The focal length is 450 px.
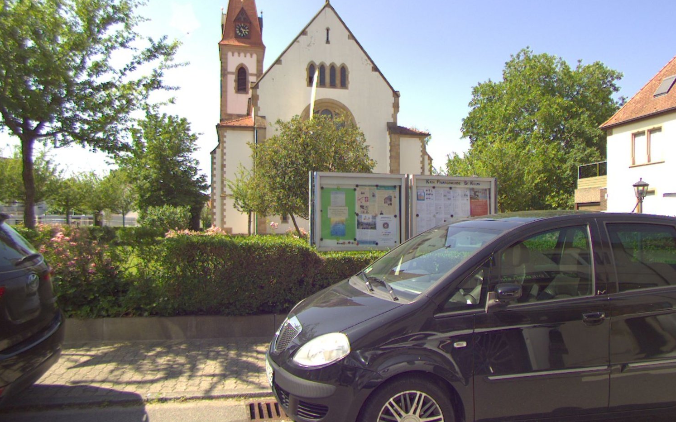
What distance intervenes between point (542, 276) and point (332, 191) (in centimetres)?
288

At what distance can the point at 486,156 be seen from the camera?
55.7 ft

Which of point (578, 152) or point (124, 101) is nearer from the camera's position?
point (124, 101)

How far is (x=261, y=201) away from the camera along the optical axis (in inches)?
586

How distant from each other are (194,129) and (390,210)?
4120 cm

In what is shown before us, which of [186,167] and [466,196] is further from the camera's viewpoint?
[186,167]

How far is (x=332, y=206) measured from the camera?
6283 mm

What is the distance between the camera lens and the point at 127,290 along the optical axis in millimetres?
5445

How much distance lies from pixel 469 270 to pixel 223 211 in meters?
33.7

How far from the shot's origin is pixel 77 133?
262 inches

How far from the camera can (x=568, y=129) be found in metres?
42.5

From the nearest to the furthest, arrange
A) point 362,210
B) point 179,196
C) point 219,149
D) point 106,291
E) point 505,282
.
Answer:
point 505,282 < point 106,291 < point 362,210 < point 219,149 < point 179,196

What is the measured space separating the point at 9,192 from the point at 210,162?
1500cm

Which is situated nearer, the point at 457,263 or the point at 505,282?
the point at 457,263

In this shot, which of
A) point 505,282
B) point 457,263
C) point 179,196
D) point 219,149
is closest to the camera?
point 457,263

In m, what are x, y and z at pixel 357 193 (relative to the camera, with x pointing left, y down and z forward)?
(-0.28, -0.24, 6.36)

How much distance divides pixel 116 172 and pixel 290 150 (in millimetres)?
26599

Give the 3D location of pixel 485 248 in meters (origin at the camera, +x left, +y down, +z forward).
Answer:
(-0.97, 0.24, 2.99)

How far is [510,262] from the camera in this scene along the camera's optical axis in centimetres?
413

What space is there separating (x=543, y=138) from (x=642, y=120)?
21.0 metres

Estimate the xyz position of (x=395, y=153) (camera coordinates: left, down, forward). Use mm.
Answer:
(-4738, -4627, 37459)

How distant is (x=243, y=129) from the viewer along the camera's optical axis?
35.6 metres

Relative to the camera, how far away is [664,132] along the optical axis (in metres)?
25.6
